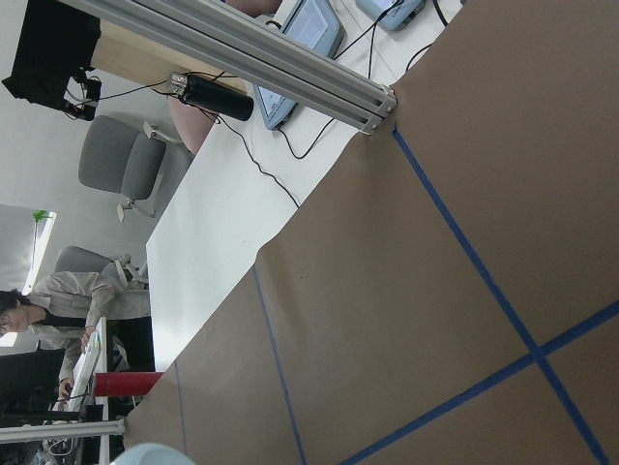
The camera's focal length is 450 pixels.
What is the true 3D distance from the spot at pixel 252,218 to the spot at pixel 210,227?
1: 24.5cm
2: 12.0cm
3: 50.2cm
1

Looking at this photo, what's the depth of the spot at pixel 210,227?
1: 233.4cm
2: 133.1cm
2

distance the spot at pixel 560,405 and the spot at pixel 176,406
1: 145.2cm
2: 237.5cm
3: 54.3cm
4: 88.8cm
4

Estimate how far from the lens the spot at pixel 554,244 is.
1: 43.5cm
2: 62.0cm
1

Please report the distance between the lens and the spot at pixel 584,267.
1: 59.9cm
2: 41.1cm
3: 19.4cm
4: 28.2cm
2

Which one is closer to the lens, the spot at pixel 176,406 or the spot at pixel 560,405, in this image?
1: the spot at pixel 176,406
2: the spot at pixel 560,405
2

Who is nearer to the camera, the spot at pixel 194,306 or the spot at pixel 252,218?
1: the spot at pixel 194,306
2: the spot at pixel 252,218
2

